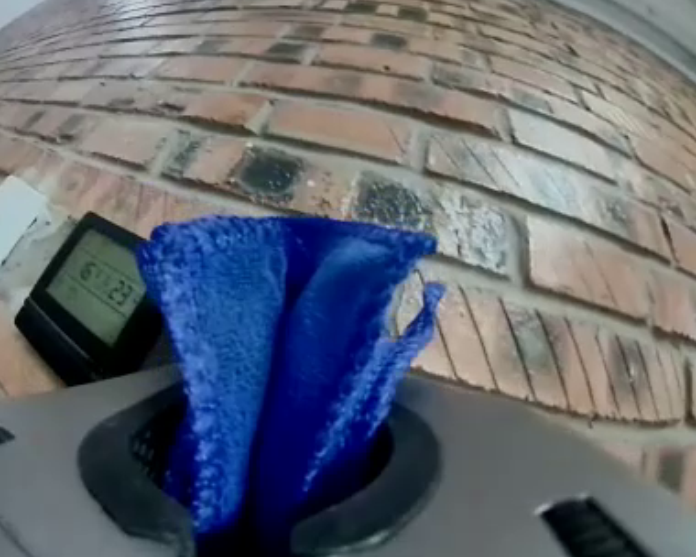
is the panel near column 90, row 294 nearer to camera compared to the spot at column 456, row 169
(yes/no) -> yes
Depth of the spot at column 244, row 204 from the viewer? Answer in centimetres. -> 15.1 cm
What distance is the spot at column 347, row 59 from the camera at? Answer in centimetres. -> 22.4 cm
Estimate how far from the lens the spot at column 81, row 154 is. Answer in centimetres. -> 15.5 cm
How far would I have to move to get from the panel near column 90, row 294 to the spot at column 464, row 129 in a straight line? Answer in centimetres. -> 27.0 cm
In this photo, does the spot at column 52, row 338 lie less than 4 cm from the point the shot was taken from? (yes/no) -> no
